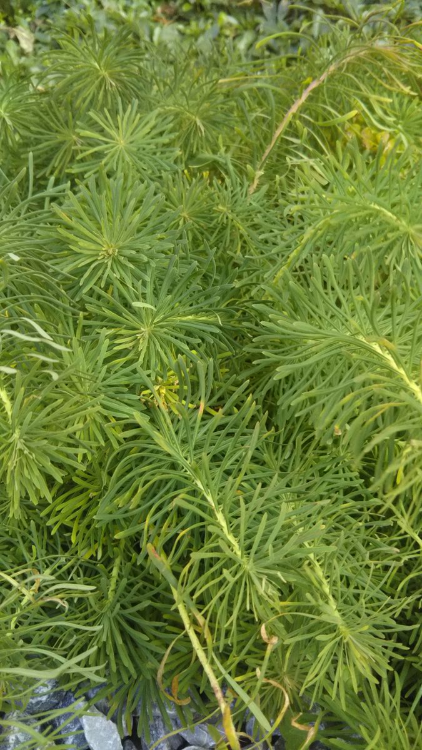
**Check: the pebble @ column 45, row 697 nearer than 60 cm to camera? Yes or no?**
no

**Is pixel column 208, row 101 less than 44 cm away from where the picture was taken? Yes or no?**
no

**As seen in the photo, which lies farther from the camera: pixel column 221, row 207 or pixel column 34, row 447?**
pixel column 221, row 207

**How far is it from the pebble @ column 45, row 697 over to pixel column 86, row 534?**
14.3 cm

